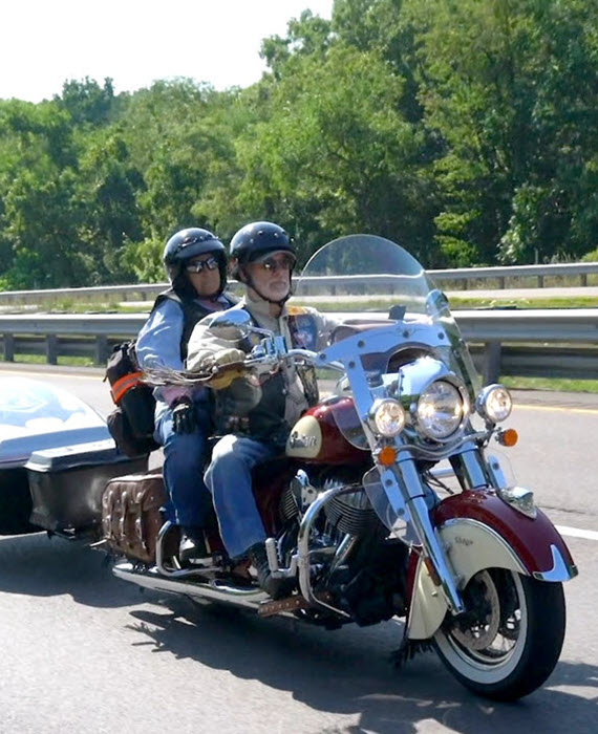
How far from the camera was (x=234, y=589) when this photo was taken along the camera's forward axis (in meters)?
11.4

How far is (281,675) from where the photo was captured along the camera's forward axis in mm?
11047

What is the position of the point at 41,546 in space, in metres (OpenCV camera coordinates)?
(-1.51, 1.06, 16.61)

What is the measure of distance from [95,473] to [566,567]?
5453mm

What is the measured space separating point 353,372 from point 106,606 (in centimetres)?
375

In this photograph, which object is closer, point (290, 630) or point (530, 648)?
point (530, 648)

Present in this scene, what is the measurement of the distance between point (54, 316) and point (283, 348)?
36141 mm

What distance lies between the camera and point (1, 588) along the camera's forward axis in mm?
14492

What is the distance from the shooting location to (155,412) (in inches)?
510

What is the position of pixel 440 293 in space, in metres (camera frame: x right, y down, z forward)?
(0.55, -0.29, 11.09)

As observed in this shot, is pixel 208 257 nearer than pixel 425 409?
No

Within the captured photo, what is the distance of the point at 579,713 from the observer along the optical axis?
9.71 m

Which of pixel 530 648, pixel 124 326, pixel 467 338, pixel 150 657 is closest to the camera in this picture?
pixel 530 648

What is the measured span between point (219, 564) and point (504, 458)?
1.60 meters

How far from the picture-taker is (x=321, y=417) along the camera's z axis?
1037 cm

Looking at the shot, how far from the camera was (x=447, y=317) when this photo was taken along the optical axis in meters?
10.9

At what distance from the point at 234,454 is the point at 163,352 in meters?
1.59

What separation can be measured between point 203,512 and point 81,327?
3258cm

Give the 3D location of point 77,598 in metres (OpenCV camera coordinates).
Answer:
(-1.10, 1.14, 13.98)

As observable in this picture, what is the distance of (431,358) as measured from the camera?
10359 millimetres

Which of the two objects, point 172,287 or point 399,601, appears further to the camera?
point 172,287

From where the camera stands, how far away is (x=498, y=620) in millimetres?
9648

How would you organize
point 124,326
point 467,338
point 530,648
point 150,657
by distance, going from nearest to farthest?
point 530,648, point 150,657, point 467,338, point 124,326
